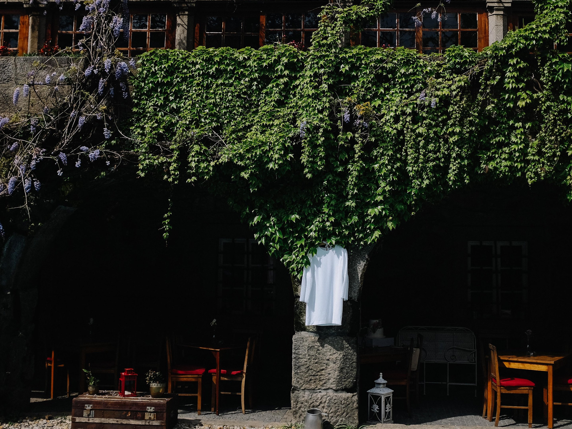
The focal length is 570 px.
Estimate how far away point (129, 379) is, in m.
6.117
